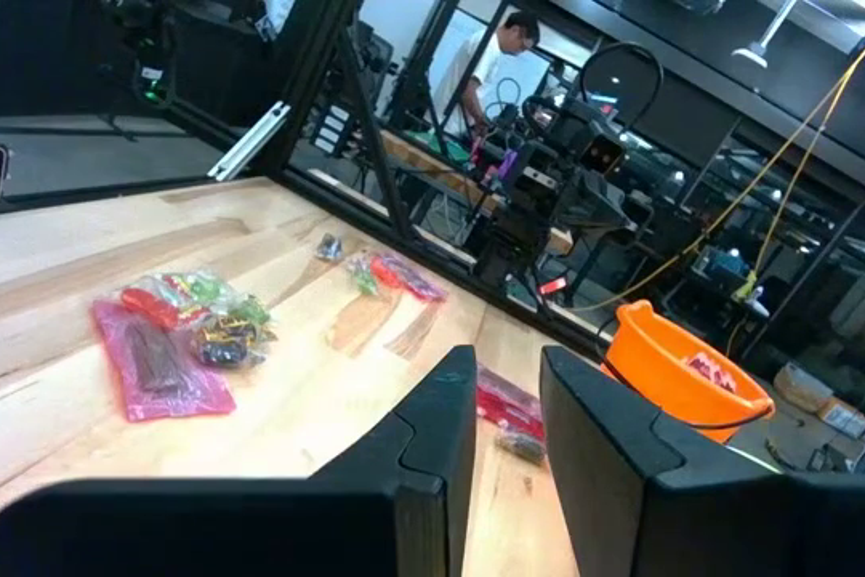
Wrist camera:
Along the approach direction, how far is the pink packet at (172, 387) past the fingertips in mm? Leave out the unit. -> 178
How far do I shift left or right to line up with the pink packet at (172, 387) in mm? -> left 192
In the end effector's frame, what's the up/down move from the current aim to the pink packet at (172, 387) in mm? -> down 111
